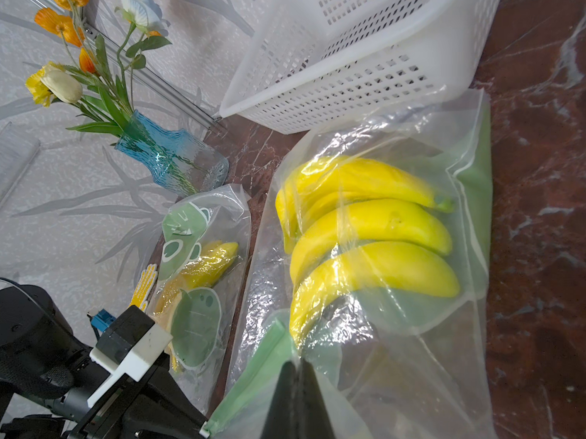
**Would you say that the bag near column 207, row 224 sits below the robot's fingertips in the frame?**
nope

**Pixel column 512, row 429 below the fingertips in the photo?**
yep

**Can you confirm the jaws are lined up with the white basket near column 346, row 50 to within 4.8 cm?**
nope

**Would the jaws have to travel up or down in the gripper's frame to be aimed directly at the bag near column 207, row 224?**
down

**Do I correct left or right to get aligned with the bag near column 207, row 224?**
left

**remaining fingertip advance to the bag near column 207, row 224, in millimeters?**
316 mm

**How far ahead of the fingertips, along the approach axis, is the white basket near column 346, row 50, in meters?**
0.160 m

